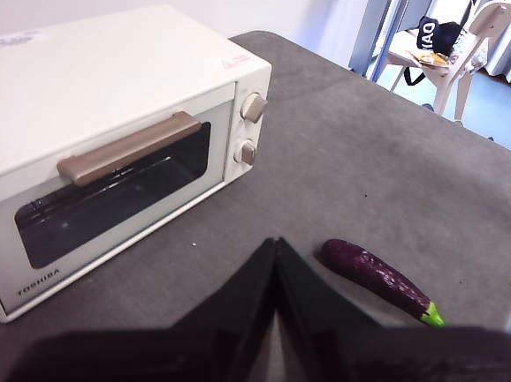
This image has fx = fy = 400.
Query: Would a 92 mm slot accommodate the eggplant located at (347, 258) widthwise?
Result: yes
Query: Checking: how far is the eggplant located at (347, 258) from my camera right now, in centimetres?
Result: 51.0 cm
